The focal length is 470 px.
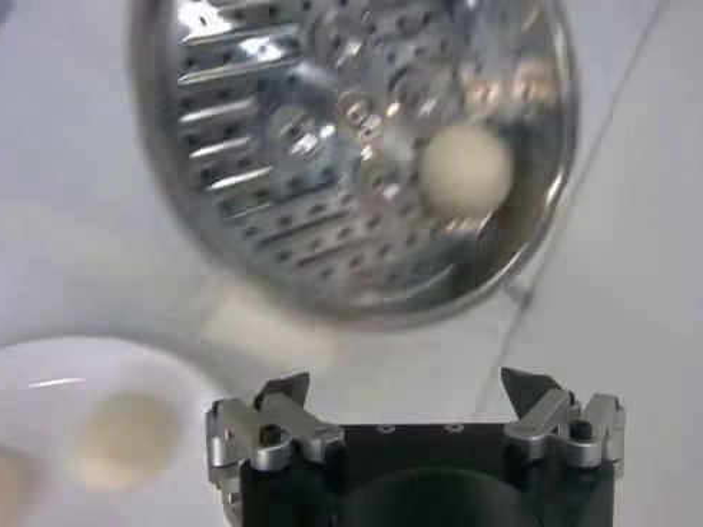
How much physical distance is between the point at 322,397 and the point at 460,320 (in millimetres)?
186

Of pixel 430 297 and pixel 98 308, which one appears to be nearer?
pixel 430 297

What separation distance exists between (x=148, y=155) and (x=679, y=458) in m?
0.813

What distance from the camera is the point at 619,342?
63.0 centimetres

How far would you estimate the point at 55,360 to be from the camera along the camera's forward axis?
1.347ft

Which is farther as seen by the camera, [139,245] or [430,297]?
[139,245]

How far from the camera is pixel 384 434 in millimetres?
156

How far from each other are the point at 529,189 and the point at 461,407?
315 mm

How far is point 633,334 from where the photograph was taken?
638mm

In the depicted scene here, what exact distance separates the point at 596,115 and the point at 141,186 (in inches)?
22.59

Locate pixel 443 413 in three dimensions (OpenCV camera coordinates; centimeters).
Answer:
(11.0, 17.9, 55.6)

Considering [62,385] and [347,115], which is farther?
[62,385]

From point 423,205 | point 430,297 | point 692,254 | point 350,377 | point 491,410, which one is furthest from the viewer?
point 692,254

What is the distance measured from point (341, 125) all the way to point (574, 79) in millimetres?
180

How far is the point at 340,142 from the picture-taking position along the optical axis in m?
0.350

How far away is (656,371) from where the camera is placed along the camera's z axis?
2.175 feet

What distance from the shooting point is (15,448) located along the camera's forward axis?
41.2 centimetres

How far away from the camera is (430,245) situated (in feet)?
1.254

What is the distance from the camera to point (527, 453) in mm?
142

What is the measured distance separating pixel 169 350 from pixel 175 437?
0.082m

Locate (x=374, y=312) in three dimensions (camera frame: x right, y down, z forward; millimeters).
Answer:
(15, 32, 304)

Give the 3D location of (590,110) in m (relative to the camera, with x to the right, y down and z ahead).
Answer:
(0.326, -0.208, 0.621)

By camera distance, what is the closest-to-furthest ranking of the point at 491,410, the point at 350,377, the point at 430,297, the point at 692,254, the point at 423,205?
1. the point at 430,297
2. the point at 423,205
3. the point at 350,377
4. the point at 491,410
5. the point at 692,254
